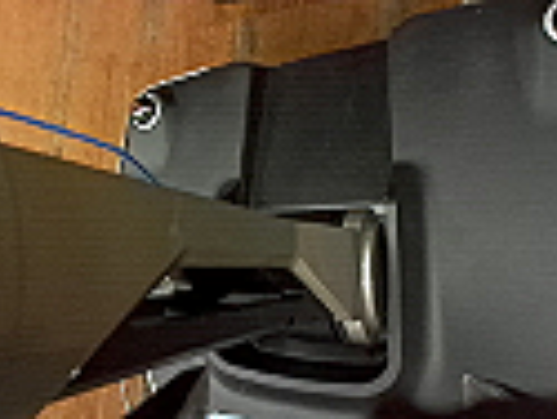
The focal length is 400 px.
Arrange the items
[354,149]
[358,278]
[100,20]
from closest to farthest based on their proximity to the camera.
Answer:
1. [358,278]
2. [354,149]
3. [100,20]

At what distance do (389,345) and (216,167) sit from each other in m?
0.311

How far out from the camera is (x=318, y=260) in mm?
279

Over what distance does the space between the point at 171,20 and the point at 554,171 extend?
93.0 centimetres

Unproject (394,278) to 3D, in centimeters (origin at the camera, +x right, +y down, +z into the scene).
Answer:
(10.4, 6.2, 36.3)

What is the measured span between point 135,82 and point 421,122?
0.833m

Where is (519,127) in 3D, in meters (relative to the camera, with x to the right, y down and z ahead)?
(0.230, -0.079, 0.384)

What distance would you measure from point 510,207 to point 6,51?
1523 millimetres

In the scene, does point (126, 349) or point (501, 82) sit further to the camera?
point (501, 82)

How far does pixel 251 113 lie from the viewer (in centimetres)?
54.6

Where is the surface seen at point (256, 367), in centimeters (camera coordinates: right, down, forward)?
(-2.3, 16.7, 42.4)

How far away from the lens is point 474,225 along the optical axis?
0.378 meters

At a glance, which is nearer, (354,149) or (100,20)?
(354,149)

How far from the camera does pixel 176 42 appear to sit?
0.983 m

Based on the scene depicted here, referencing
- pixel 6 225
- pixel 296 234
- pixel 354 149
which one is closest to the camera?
pixel 6 225

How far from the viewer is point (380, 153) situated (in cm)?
46.0

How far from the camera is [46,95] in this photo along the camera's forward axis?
1189 mm

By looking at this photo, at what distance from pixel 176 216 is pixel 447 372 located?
0.306 metres

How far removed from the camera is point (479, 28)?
419 mm

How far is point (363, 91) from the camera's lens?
0.501m

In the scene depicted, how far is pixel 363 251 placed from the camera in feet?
1.060

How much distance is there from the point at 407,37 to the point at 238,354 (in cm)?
40.6

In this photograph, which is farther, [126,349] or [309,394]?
[309,394]
